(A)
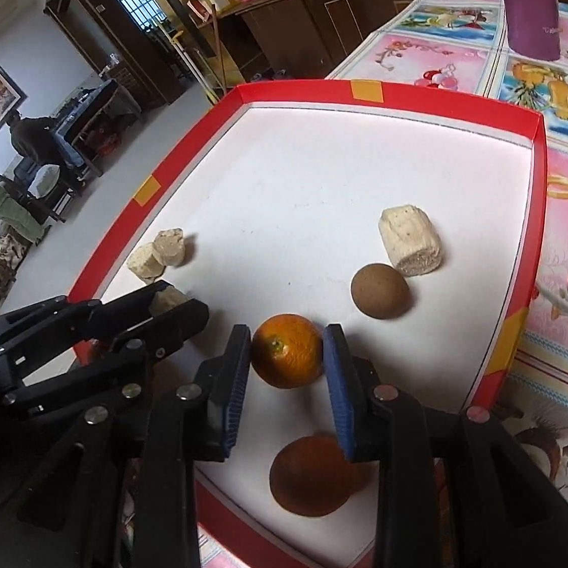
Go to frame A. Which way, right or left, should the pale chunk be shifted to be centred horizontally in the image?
left

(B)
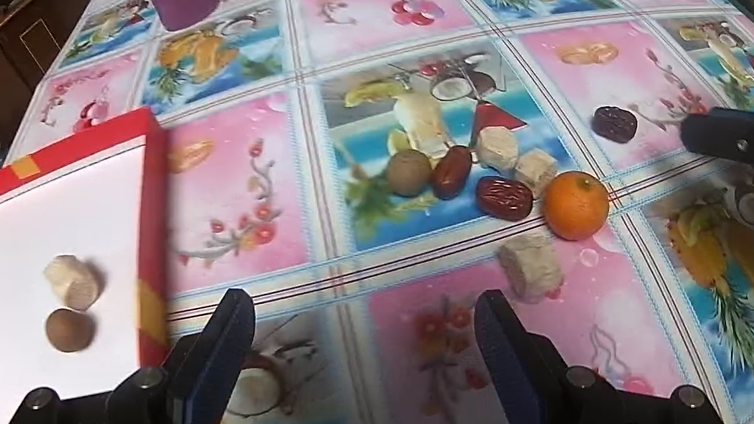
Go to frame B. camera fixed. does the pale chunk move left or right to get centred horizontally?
right

